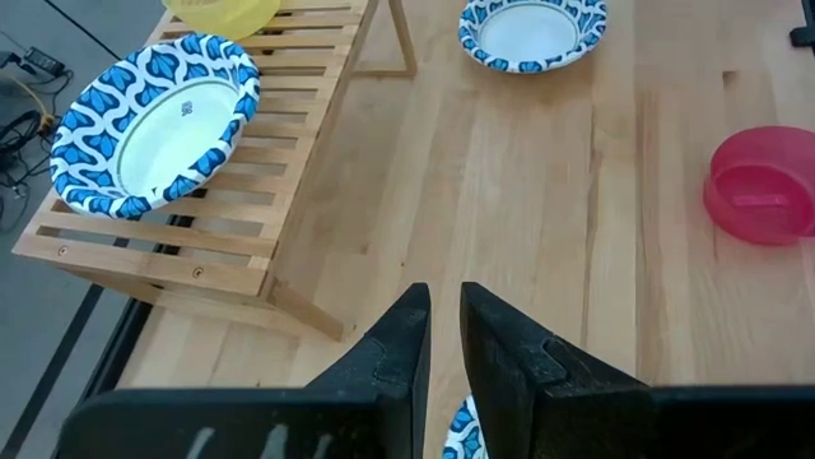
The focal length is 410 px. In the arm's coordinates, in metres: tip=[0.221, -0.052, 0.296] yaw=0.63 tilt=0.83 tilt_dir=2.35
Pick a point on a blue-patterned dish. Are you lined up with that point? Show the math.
Blue-patterned dish: at (154, 121)
Where the gripper would land if lowered straight down: (478, 404)
Gap right in the image: about -0.284 m
Gap up in the image: about 0.243 m
Image right, in the arm's axes = (cos(yaw), sin(yaw)) = (cos(0.63), sin(0.63)) = (0.808, 0.589)
Image up, in the arm's axes = (-sin(yaw), cos(yaw)) = (-0.589, 0.808)
Move = gap right * image right + gap up * image up = -0.284 * (0.808, 0.589) + 0.243 * (-0.589, 0.808) = (-0.373, 0.029) m
Goal = tip + move = (0.221, -0.052) + (-0.373, 0.029) = (-0.152, -0.023) m
Length of the move = sqrt((-0.373)^2 + 0.029^2) = 0.374 m
Lined up (within 0.02 m)? 0.374 >= 0.02, so no
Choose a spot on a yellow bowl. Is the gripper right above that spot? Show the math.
Yellow bowl: at (227, 18)
Where the gripper would land if lowered straight down: (478, 404)
Gap right in the image: about -0.206 m
Gap up in the image: about 0.328 m
Image right, in the arm's axes = (cos(yaw), sin(yaw)) = (cos(0.63), sin(0.63)) = (0.808, 0.589)
Image up, in the arm's axes = (-sin(yaw), cos(yaw)) = (-0.589, 0.808)
Move = gap right * image right + gap up * image up = -0.206 * (0.808, 0.589) + 0.328 * (-0.589, 0.808) = (-0.360, 0.144) m
Goal = tip + move = (0.221, -0.052) + (-0.360, 0.144) = (-0.139, 0.092) m
Length of the move = sqrt((-0.360)^2 + 0.144^2) = 0.388 m
Lined up (within 0.02 m)? 0.388 >= 0.02, so no
